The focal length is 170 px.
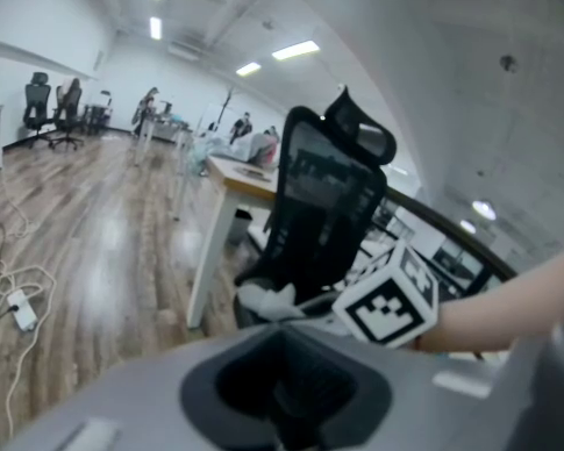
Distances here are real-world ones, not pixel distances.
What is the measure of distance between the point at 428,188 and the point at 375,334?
5.446 m

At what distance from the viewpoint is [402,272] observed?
0.398 ft

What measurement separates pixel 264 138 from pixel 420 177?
4.056 meters

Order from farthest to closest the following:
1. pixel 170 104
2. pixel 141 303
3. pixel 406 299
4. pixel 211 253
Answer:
pixel 170 104
pixel 141 303
pixel 211 253
pixel 406 299

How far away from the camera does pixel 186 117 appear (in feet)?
13.467

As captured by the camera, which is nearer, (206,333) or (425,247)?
(206,333)

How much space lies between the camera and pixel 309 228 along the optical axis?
531 millimetres

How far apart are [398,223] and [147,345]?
563.2 cm

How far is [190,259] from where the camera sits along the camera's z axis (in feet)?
3.652

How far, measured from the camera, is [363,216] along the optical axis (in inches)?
26.25

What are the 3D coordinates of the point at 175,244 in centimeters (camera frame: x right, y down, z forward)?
(-79.3, 13.4, 116.9)

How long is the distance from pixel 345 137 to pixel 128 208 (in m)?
1.733

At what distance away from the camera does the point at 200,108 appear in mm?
4160

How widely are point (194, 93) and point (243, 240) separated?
4818 millimetres

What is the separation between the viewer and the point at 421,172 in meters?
3.174

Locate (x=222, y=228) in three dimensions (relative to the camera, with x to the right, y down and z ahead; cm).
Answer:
(-17.9, 0.8, 51.1)

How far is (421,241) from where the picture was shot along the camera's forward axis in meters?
4.614

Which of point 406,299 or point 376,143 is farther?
point 376,143

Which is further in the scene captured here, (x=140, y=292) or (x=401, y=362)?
(x=140, y=292)

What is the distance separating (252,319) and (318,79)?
4882 millimetres

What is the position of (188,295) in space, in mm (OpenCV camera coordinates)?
(-520, 388, 858)

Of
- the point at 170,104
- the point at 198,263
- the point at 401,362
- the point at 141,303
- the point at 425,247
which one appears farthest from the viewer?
the point at 425,247

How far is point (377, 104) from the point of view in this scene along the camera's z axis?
315.1 cm
